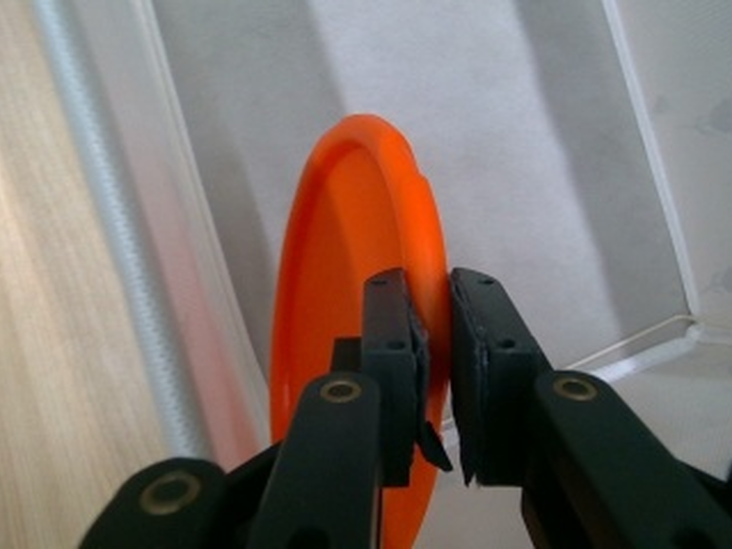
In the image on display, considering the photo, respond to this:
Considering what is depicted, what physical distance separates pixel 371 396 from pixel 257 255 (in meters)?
0.212

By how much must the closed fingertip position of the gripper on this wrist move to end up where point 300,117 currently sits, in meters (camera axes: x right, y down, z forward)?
(-0.050, -0.093, 0.165)

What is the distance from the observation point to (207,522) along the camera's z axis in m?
0.054

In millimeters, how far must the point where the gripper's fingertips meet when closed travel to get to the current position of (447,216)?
184

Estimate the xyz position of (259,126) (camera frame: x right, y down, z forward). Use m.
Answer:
(-0.058, -0.080, 0.273)

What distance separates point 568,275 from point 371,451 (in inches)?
10.53

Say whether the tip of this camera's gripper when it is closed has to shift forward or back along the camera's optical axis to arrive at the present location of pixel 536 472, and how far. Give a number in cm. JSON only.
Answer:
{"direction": "back", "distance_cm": 4.0}

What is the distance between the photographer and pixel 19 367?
25.2 centimetres

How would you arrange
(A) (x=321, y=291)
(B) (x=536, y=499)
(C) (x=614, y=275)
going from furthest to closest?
(C) (x=614, y=275), (A) (x=321, y=291), (B) (x=536, y=499)

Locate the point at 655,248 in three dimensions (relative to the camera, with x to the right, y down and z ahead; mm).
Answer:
(183, -17, 304)

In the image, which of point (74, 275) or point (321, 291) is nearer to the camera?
point (321, 291)

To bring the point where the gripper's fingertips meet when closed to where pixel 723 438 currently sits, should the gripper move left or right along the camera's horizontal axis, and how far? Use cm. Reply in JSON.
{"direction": "right", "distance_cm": 15.4}

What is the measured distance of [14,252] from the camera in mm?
252

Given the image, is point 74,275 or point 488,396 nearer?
point 488,396

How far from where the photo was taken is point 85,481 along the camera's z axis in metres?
0.255

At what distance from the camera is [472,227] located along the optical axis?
0.952 ft

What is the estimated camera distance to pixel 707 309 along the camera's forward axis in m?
0.297

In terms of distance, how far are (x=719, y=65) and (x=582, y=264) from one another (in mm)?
127

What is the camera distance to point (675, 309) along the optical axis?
1.001ft

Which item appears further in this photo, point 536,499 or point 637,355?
point 637,355

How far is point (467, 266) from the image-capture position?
0.289 meters

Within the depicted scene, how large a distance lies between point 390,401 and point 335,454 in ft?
0.067

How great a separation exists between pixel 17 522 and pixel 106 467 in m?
0.047

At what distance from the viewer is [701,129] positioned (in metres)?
0.273

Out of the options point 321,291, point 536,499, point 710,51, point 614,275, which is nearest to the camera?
point 536,499

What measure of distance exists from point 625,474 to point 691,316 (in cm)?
30.8

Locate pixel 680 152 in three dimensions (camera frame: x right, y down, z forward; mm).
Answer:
(190, -74, 290)
